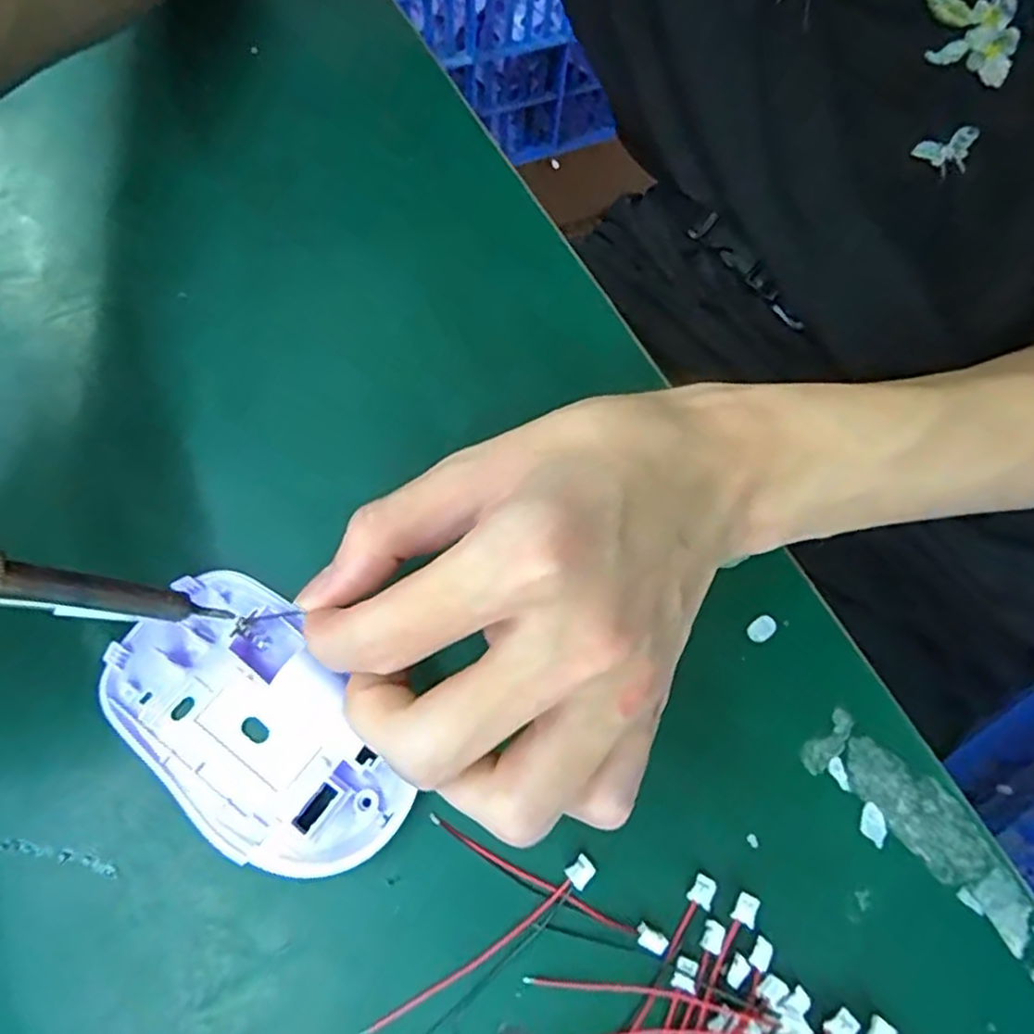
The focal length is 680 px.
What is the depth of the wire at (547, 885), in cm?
18.6
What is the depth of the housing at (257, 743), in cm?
19.0
